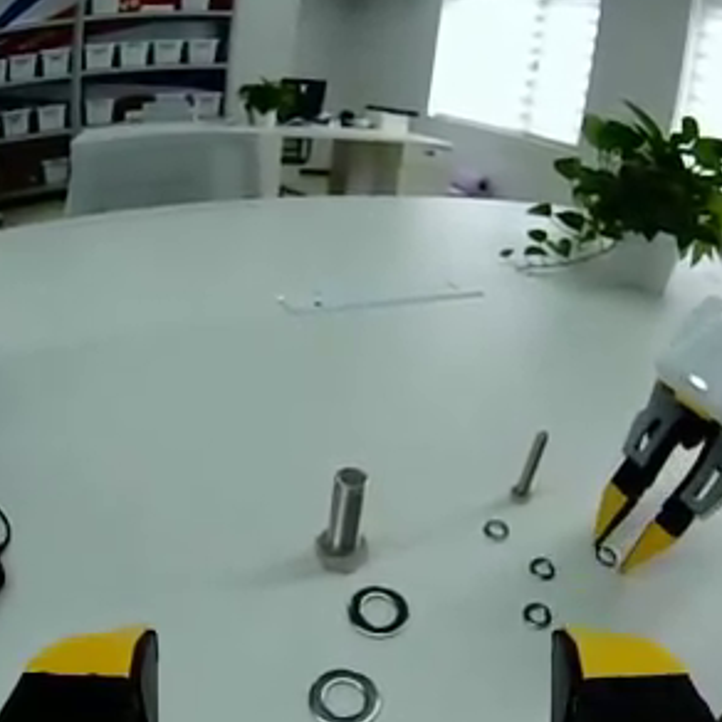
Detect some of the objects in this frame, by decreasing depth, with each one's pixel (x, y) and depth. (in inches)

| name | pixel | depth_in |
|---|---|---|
| white storage bin | [50, 117] | 135.7 |
| green potted plant | [265, 100] | 108.9 |

